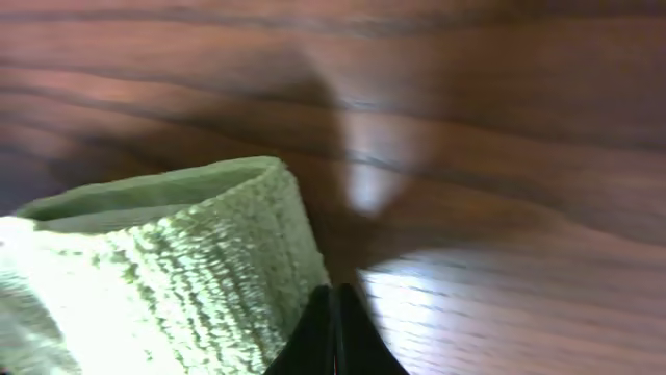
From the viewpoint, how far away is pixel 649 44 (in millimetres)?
64

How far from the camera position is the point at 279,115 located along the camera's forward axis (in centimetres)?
9.4

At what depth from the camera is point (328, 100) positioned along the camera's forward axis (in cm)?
8.8

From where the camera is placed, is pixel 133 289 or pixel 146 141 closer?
pixel 133 289

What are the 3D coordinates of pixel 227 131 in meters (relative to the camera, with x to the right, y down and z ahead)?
(-0.031, -0.016, 0.102)

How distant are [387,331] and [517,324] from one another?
0.039 metres

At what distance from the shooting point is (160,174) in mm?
113

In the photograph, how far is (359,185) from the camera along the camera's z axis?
0.094m

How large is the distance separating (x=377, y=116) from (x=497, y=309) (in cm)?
6.4

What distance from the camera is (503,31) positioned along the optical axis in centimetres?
7.1

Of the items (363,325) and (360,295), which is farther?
(360,295)

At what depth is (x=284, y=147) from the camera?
0.321ft

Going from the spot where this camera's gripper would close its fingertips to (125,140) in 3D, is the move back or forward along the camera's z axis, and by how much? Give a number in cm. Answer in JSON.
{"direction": "forward", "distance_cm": 2.2}

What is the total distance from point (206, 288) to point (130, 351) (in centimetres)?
3.5

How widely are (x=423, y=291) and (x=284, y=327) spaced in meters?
0.042

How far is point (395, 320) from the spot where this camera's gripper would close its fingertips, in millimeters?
26

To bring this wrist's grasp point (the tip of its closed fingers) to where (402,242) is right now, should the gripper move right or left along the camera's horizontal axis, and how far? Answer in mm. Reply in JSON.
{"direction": "right", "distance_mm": 21}

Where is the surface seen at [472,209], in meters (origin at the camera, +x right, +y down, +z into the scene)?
(0.037, 0.006, 0.087)

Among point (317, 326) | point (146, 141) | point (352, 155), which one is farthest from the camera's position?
point (146, 141)

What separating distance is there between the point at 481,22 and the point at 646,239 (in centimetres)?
6.1

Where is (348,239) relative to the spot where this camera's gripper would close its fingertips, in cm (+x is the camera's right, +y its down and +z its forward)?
(0.6, -1.9, 0.7)

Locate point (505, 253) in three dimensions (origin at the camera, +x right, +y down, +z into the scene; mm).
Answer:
(46, 18, 88)

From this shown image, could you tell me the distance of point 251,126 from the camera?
0.099 metres

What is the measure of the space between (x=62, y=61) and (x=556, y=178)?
15.2 centimetres

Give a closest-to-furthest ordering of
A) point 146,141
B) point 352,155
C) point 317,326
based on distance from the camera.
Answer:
point 317,326, point 352,155, point 146,141

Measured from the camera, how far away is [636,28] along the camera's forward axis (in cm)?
6.3
